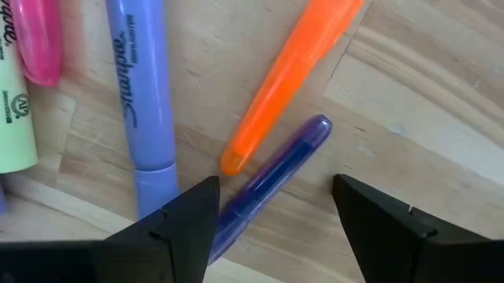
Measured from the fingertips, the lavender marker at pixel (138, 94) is 6.5 centimeters away.
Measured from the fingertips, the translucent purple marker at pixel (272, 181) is 0.9 centimeters away.
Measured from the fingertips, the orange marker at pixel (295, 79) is 4.6 centimeters away.
